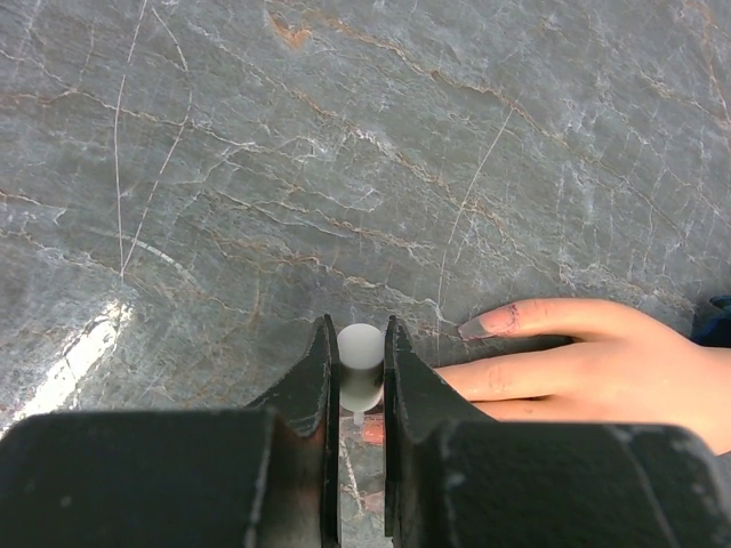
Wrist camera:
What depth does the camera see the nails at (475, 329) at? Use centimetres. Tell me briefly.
From the viewpoint of this photo, the nails at (475, 329) is 19.5 cm away.
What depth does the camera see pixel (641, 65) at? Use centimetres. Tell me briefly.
From the viewpoint of this photo, pixel (641, 65) is 26.5 cm away.
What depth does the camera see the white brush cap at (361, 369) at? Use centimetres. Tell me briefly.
From the viewpoint of this photo, the white brush cap at (361, 369) is 12.6 cm away.
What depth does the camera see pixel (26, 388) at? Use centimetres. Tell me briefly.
From the viewpoint of this photo, pixel (26, 388) is 14.3 cm away.
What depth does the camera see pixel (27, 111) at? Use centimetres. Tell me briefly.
From the viewpoint of this photo, pixel (27, 111) is 15.2 cm away.
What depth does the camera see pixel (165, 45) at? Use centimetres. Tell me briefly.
From the viewpoint of this photo, pixel (165, 45) is 17.1 cm away.
